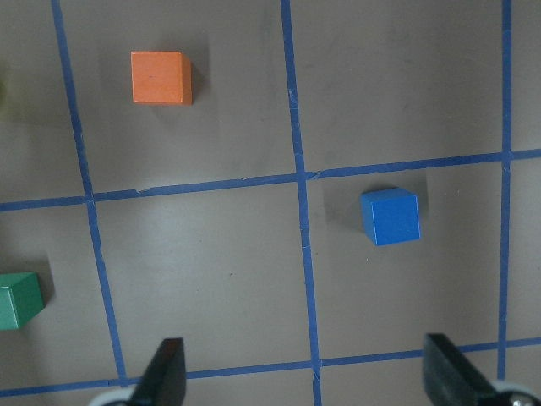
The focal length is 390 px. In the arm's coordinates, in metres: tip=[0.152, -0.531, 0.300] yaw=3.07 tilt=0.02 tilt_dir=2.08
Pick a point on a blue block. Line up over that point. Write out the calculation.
Blue block: pixel (391, 209)
Where the gripper would land: (280, 220)
Gap right in the image ≈ 0.115 m
Gap up in the image ≈ 0.017 m
Image right, in the arm's axes = (cos(yaw), sin(yaw)) = (cos(3.07), sin(3.07)) = (-0.997, 0.072)
Image up, in the arm's axes = (-sin(yaw), cos(yaw)) = (-0.072, -0.997)
Move = gap right * image right + gap up * image up = 0.115 * (-0.997, 0.072) + 0.017 * (-0.072, -0.997) = (-0.116, -0.009) m
Target = tip + move = (0.152, -0.531) + (-0.116, -0.009) = (0.036, -0.540) m
Length of the move = sqrt((-0.116)^2 + (-0.009)^2) = 0.116 m
Already lined up (within 0.02 m)? 0.116 >= 0.02, so no
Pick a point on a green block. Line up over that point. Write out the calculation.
Green block: pixel (21, 302)
Where the gripper would land: (280, 220)
Gap right in the image ≈ -0.291 m
Gap up in the image ≈ -0.080 m
Image right, in the arm's axes = (cos(yaw), sin(yaw)) = (cos(3.07), sin(3.07)) = (-0.997, 0.072)
Image up, in the arm's axes = (-sin(yaw), cos(yaw)) = (-0.072, -0.997)
Move = gap right * image right + gap up * image up = -0.291 * (-0.997, 0.072) + (-0.080) * (-0.072, -0.997) = (0.296, 0.059) m
Target = tip + move = (0.152, -0.531) + (0.296, 0.059) = (0.448, -0.472) m
Length of the move = sqrt(0.296^2 + 0.059^2) = 0.302 m
Already lined up (within 0.02 m)? 0.302 >= 0.02, so no
